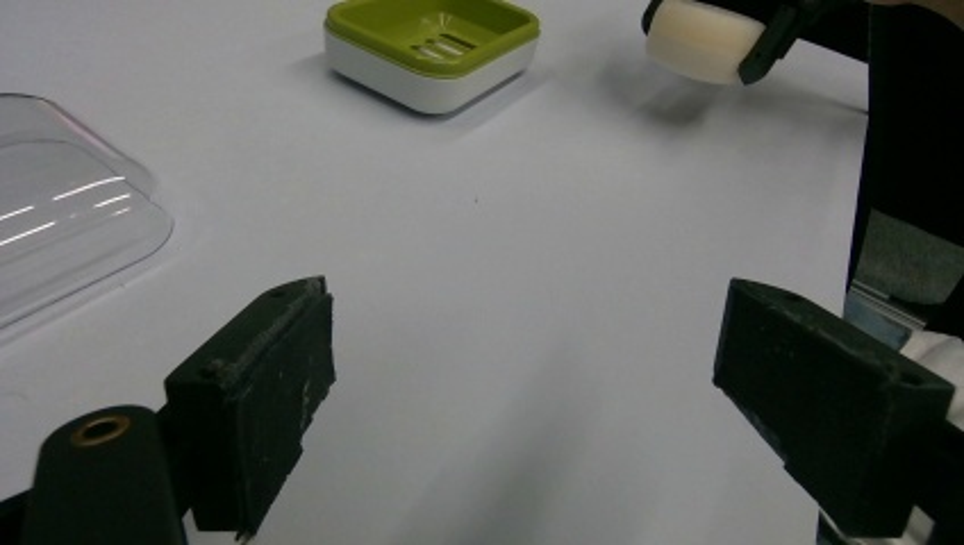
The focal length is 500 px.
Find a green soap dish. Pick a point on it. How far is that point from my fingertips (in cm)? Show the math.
Where the fingertips would meet: pixel (524, 305), depth ≈ 11.4 cm
Green soap dish: pixel (389, 51), depth ≈ 27.1 cm
Forward = object depth - fingertip depth = 27.1 - 11.4 = 15.7 cm
Right of the fingertips ≈ -6.0 cm
Down from the fingertips ≈ -13.0 cm
Distance = sqrt(forward^2 + right^2 + down^2) = sqrt(15.7^2 + (-6.0)^2 + (-13.0)^2) = 21.2 cm
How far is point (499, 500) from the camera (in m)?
0.151
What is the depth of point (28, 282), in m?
0.168
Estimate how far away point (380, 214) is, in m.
0.228
